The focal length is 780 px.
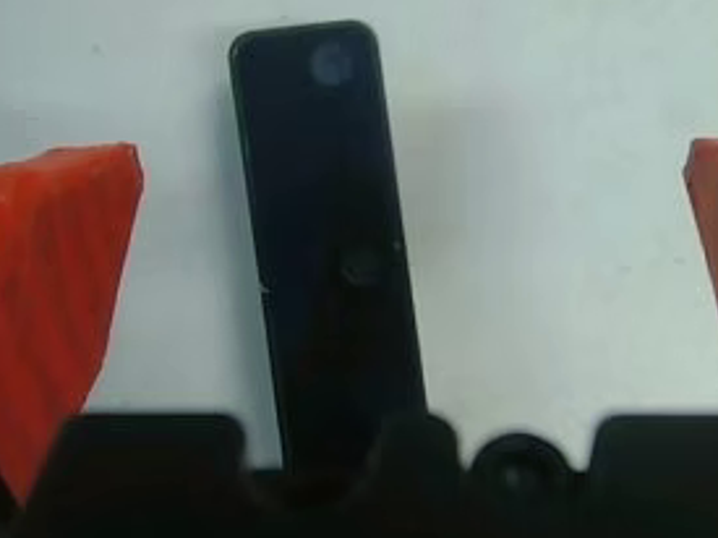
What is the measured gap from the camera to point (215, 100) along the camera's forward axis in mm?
155

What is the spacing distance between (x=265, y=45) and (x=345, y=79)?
0.052 ft

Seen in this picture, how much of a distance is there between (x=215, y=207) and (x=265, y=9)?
4.1 centimetres

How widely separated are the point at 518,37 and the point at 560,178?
30mm

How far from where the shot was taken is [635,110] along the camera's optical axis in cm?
15.4

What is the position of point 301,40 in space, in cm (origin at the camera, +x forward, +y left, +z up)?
(14.3, 1.1, 4.2)

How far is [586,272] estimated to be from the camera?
0.157 m

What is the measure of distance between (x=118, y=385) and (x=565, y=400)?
9.1cm

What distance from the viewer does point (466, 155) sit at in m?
0.156

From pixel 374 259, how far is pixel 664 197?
0.062 metres

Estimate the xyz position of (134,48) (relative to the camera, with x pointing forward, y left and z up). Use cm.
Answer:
(15.4, 4.4, 4.4)

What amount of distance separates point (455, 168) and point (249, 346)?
5.5cm

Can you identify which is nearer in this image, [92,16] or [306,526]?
[306,526]

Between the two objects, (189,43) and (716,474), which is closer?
(716,474)

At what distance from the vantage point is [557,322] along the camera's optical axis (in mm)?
158

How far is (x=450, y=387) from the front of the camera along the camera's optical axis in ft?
0.522

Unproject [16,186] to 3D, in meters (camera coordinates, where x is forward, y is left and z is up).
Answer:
(0.095, 0.041, 0.010)

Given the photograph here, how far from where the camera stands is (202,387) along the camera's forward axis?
0.527 ft

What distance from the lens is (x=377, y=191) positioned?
14.5 centimetres

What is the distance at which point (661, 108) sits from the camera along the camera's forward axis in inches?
6.06
